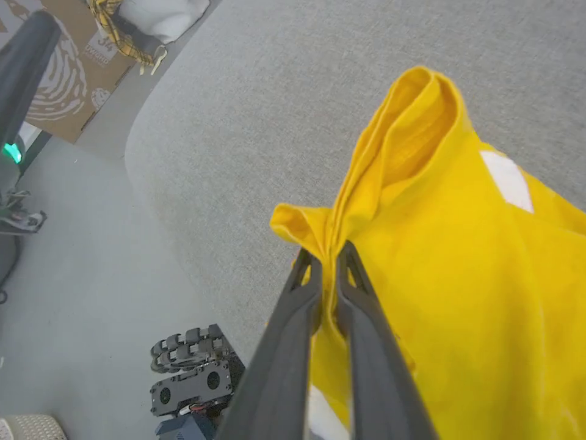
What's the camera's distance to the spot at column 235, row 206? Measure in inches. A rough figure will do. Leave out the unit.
10
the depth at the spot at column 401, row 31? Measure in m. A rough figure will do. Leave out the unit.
0.20
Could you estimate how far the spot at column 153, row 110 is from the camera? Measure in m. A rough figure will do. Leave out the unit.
0.37
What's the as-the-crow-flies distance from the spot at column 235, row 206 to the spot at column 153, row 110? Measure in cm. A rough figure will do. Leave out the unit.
20
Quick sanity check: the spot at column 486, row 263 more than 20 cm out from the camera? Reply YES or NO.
NO
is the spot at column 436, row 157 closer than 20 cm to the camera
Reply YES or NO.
YES
